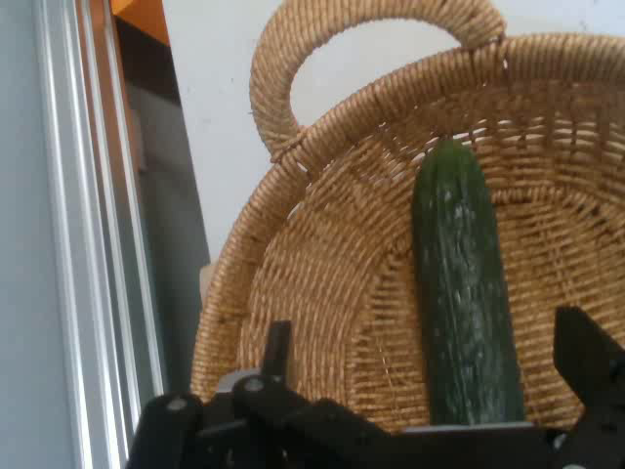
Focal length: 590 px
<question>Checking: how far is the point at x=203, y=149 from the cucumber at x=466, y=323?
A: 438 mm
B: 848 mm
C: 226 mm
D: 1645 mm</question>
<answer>C</answer>
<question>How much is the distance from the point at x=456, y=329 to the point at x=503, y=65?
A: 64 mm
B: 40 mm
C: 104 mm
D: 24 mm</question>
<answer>C</answer>
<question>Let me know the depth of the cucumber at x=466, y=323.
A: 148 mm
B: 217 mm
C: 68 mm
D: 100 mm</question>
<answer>B</answer>
